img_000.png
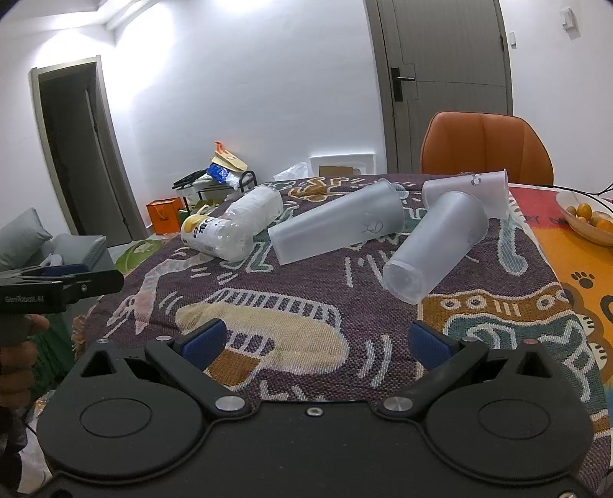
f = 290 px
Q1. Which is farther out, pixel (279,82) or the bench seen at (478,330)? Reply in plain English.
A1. The more distant is pixel (279,82).

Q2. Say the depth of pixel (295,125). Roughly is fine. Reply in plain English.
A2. Pixel (295,125) sits about 185 cm away.

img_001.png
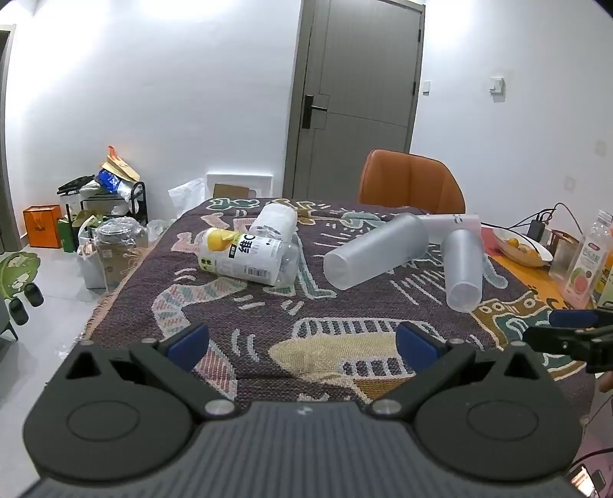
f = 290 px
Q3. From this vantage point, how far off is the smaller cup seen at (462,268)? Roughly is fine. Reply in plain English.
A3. I'd estimate 38 cm.

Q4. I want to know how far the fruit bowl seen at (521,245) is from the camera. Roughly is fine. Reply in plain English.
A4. Maybe 62 cm.

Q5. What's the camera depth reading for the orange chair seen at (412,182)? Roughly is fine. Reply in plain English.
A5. It's roughly 104 cm from the lens.

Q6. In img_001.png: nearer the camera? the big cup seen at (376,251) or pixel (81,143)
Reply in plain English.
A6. The big cup seen at (376,251), it seems.

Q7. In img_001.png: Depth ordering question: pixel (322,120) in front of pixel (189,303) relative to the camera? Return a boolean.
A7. False

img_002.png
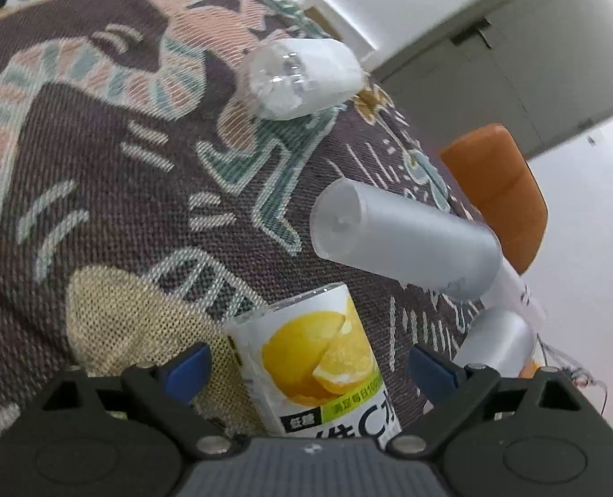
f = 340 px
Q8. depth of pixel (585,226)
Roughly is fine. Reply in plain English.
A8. Its depth is about 98 cm.

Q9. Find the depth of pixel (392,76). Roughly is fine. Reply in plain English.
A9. Pixel (392,76) sits about 153 cm away.

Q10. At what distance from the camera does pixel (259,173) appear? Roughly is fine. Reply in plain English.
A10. Roughly 23 cm.

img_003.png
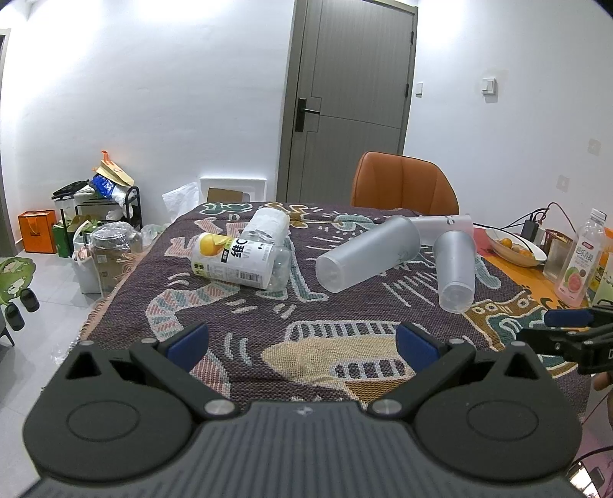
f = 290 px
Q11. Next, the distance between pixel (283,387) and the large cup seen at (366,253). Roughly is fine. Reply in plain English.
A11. Around 23 cm, point to point.

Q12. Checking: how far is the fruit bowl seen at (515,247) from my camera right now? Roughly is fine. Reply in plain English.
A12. It's about 62 cm away.

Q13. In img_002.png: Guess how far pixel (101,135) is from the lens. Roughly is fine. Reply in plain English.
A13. The camera is 15 cm from pixel (101,135).

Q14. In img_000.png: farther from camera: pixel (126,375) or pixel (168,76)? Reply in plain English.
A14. Pixel (168,76) sits farther back.

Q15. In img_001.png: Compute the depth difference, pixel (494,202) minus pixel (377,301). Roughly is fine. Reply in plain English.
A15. Looks like 71 cm.

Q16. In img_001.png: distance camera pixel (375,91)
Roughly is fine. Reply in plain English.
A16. Its depth is about 168 cm.

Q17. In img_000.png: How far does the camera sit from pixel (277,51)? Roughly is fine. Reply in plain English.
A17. The depth is 157 cm.

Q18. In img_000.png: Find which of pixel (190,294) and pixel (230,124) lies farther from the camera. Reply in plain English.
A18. Looks like pixel (230,124).

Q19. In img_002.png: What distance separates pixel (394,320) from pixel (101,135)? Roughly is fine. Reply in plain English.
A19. Around 25 cm.

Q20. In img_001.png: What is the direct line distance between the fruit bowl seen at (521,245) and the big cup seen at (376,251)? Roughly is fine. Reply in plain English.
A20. About 54 cm.

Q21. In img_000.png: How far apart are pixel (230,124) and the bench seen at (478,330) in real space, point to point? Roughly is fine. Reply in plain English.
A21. Approximately 219 cm.

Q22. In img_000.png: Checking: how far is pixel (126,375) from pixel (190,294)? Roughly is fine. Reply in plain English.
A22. approx 34 cm

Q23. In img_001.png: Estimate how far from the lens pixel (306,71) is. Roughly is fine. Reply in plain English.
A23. Looks like 157 cm.

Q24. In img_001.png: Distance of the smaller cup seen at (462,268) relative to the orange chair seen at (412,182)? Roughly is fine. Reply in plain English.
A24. Roughly 75 cm.

